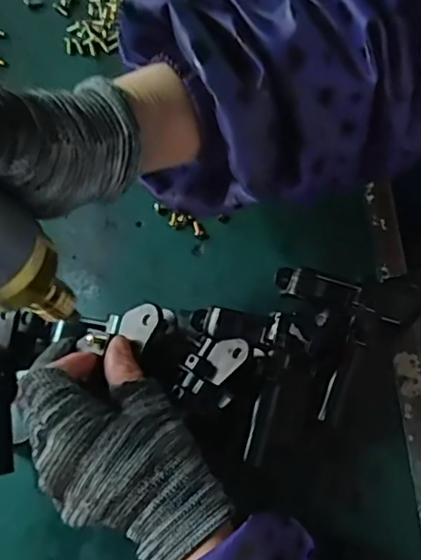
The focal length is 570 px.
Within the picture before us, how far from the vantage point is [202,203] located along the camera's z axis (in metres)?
0.27

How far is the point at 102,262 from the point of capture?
393 mm

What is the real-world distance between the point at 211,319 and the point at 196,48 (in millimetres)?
170

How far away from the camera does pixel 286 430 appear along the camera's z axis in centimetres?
33.1

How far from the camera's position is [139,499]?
0.870ft

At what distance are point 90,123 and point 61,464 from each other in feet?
0.50

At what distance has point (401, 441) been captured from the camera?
0.33 meters

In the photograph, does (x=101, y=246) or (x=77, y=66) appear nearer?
(x=101, y=246)

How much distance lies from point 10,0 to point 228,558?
0.43m

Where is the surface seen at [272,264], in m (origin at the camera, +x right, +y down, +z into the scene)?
(0.043, -0.011, 0.388)

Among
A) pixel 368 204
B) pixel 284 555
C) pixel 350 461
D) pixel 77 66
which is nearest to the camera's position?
pixel 284 555

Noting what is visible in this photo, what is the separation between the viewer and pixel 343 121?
0.849 feet

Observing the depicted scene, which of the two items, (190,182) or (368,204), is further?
(368,204)

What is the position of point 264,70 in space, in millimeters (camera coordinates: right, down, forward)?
(22, -84, 227)

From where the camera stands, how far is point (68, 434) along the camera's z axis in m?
0.27

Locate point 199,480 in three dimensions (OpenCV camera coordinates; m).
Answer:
(-0.004, 0.095, 0.271)

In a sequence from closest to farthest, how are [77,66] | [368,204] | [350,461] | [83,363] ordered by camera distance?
[83,363], [350,461], [368,204], [77,66]

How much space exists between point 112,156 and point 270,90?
69mm

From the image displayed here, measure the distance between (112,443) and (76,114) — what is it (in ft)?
0.48

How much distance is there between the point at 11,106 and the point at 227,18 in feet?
0.35

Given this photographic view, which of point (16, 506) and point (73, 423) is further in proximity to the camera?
point (16, 506)

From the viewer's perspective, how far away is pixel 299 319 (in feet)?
1.05

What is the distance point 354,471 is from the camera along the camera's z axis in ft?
1.08
